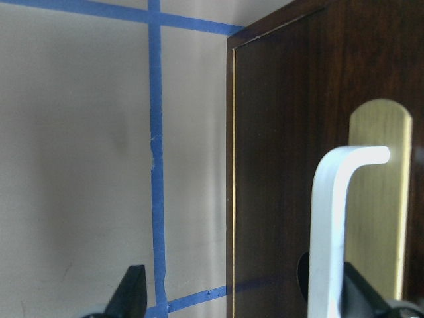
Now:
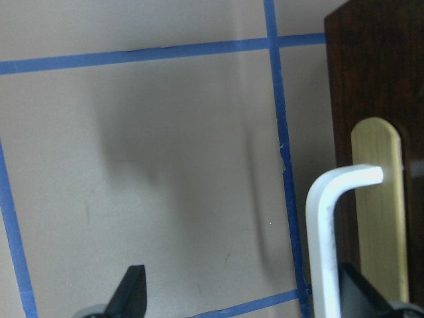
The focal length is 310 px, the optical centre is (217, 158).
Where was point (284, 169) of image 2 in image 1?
[153, 165]
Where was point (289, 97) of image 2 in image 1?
[167, 84]
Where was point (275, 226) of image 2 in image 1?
[136, 232]
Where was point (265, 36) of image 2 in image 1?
[146, 8]
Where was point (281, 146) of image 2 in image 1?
[152, 138]
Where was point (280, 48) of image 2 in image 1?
[162, 26]
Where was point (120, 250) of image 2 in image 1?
out of view
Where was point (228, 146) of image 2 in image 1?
[85, 129]
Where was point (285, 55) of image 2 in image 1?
[167, 36]
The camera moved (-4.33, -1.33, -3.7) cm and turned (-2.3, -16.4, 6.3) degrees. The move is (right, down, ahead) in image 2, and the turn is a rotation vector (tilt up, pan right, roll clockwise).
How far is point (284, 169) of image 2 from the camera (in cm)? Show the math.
Match in image 1: (153, 165)
Lens distortion: small
With the camera's turn undone = (153, 165) rotated by (2.3, 16.4, -6.3) degrees = (243, 154)
Shift in x = 243 - 284 = -41 px
Pixels from centre = 243 - 217 = 26 px
Depth = (focal length · move right - pixels from centre · move ahead) / shift = (310 · (-4.33) - 26 · (-3.7)) / (-41) = (-1342.3 - (-96.2)) / (-41) = -1246.1 / (-41) = 30.4 cm
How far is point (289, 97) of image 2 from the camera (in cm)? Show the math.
Match in image 1: (167, 84)
Lens distortion: small
With the camera's turn undone = (167, 84) rotated by (2.3, 16.4, -6.3) degrees = (248, 72)
Shift in x = 248 - 289 = -41 px
Pixels from centre = 248 - 217 = 31 px
Depth = (focal length · move right - pixels from centre · move ahead) / shift = (310 · (-4.33) - 31 · (-3.7)) / (-41) = (-1342.3 - (-114.7)) / (-41) = -1227.6 / (-41) = 29.9 cm
